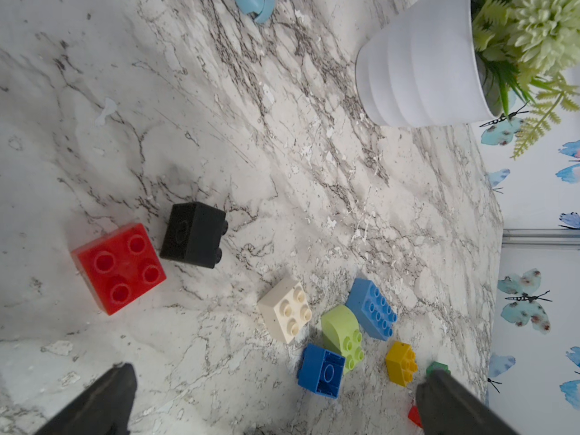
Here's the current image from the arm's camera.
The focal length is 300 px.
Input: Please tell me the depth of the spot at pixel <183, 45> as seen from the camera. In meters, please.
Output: 0.193 m
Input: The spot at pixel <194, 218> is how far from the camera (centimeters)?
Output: 16.5 cm
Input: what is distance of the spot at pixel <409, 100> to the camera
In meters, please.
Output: 0.303 m
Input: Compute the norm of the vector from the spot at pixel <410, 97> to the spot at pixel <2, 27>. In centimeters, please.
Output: 30.4 cm
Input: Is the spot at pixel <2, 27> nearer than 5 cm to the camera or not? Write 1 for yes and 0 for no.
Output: 0
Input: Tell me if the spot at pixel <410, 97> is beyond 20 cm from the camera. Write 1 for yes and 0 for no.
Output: 1
